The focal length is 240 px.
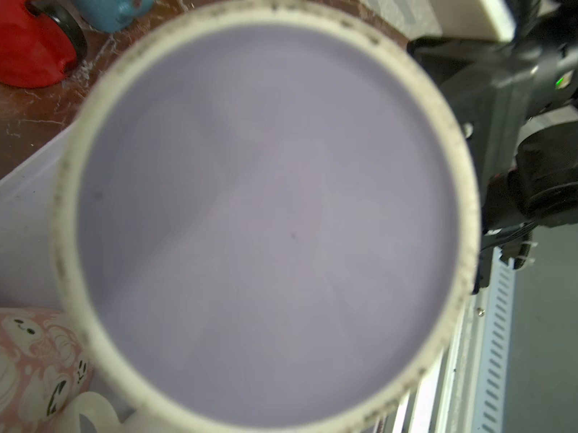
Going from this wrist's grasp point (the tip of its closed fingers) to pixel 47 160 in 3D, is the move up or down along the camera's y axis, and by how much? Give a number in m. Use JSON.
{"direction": "up", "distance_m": 0.099}

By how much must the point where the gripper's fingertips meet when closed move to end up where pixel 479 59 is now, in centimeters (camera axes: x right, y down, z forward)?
(8.9, -11.8, 1.8)

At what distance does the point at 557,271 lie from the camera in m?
0.38

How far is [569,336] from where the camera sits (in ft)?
1.14

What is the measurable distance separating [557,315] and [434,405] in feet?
0.82

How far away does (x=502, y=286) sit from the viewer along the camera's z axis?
13.24 inches

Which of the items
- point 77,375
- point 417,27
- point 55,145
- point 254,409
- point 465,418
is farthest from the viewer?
point 417,27

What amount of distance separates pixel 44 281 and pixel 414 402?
1.186 feet

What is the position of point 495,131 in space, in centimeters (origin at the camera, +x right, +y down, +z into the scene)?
(9.1, -3.5, 10.8)

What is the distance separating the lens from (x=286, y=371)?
0.06 metres

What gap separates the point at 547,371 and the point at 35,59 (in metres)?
0.65

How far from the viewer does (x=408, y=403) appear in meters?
0.26

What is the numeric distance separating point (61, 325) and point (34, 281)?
5.8 centimetres

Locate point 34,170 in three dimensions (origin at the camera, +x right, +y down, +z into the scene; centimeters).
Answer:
(-22.6, -3.8, 21.2)

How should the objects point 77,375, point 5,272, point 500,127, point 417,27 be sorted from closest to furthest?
point 500,127 < point 77,375 < point 5,272 < point 417,27

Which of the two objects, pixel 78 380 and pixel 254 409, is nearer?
pixel 254 409

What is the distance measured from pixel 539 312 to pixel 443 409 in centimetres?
21.1

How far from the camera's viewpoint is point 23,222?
201mm

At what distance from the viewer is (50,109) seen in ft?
0.78

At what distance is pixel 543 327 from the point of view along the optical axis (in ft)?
1.10

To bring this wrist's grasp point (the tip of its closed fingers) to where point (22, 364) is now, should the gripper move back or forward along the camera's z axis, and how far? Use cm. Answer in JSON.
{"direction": "forward", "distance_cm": 2.6}

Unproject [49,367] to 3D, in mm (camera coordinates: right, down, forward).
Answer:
(-138, 81, 138)

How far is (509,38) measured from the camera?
0.406 ft

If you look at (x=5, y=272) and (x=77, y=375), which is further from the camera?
(x=5, y=272)

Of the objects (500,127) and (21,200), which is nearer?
(500,127)

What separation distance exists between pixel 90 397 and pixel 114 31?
35.0 centimetres

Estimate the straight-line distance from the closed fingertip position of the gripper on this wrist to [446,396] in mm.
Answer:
280
